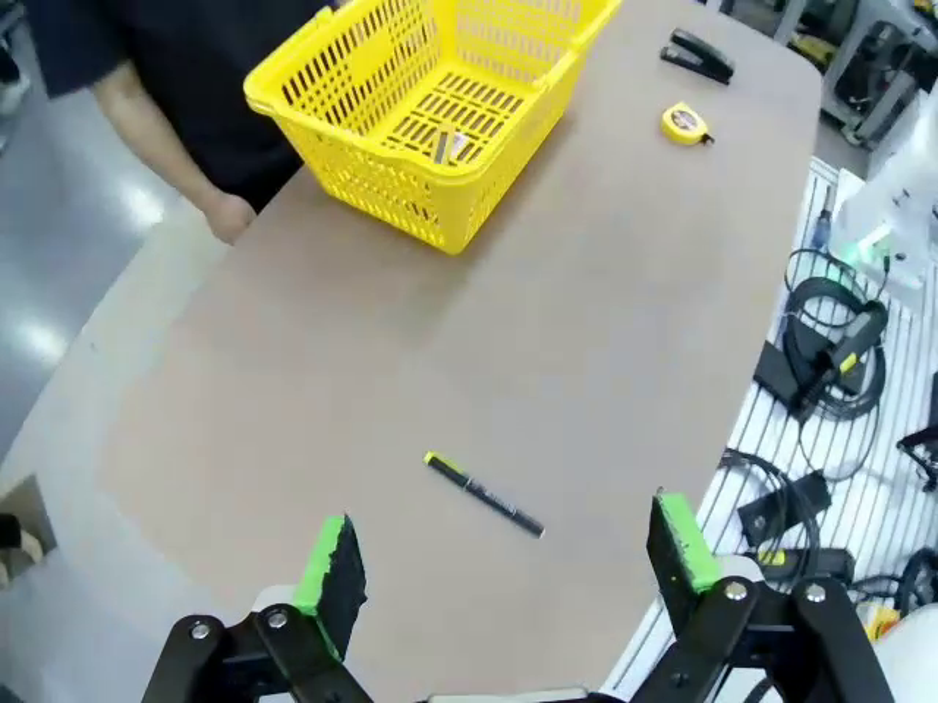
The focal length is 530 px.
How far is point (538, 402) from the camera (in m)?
0.523
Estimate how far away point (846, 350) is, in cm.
64.1
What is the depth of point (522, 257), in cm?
57.8
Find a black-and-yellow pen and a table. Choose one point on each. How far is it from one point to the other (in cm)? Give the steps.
Black-and-yellow pen: at (484, 497), depth ≈ 48.7 cm
Table: at (586, 324), depth ≈ 55.2 cm
Offset across the image ≈ 19.9 cm
Depth offset = 55.2 - 48.7 = 6.5 cm
Distance = sqrt(offset across the image^2 + depth offset^2) = sqrt(19.9^2 + 6.5^2) = 20.9 cm
